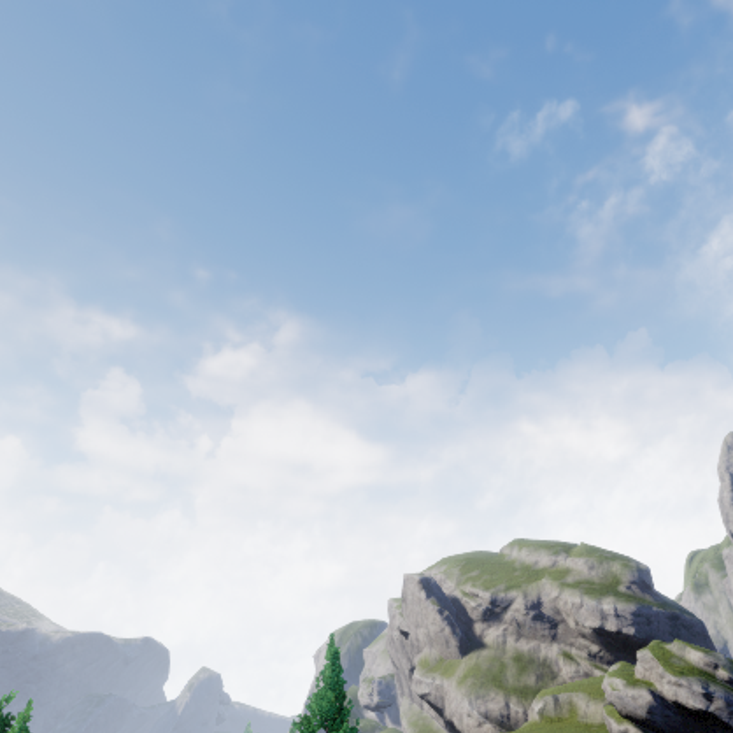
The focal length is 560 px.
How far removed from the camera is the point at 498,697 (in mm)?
66073

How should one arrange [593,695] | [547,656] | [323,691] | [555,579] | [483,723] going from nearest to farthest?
[323,691], [593,695], [483,723], [547,656], [555,579]

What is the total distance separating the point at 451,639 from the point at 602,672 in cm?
1995

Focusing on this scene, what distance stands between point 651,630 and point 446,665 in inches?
1081

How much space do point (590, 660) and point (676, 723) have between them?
26028mm

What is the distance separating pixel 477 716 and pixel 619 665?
70.9 ft

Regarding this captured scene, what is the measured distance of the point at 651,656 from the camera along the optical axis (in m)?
46.0

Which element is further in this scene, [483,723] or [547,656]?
[547,656]

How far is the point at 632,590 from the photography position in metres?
69.6

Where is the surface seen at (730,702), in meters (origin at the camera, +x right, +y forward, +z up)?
(28.38, 40.25, -26.15)

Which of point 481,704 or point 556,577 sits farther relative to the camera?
point 556,577

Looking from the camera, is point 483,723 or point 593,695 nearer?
point 593,695

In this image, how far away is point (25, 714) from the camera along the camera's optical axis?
3349cm

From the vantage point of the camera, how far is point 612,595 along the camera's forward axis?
223 feet

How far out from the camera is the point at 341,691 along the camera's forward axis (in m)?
29.1

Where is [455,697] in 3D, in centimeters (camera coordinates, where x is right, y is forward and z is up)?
(1173, 6923, -4165)

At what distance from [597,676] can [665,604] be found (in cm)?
1338

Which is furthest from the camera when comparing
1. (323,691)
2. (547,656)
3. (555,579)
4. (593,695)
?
(555,579)

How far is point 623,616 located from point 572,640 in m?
8.18

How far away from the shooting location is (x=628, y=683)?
45.4 metres

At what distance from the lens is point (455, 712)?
67.7 m

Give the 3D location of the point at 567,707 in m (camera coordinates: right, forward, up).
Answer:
(21.51, 56.61, -36.00)

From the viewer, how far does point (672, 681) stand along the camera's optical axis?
4269 centimetres
